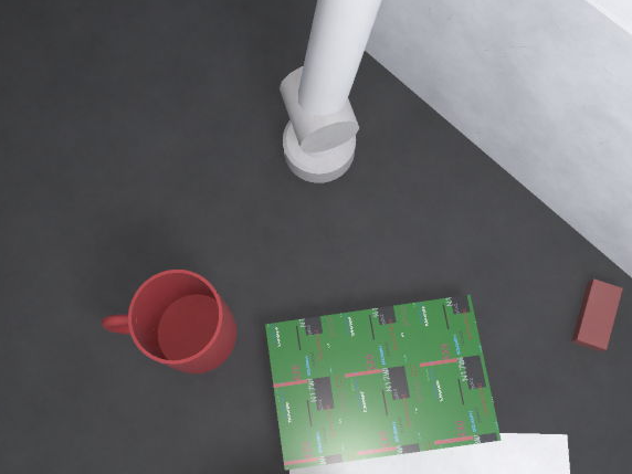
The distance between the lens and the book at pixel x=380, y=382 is 0.66 m.
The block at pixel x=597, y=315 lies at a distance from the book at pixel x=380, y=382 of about 0.22 m.
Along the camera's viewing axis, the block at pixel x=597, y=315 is 0.69 m out.
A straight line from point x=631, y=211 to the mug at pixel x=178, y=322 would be 0.44 m long.
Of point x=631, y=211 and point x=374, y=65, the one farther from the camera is point x=374, y=65.
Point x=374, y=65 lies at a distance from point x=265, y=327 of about 0.32 m.
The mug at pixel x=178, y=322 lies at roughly 0.70 m from the camera.
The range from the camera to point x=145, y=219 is 0.74 m.
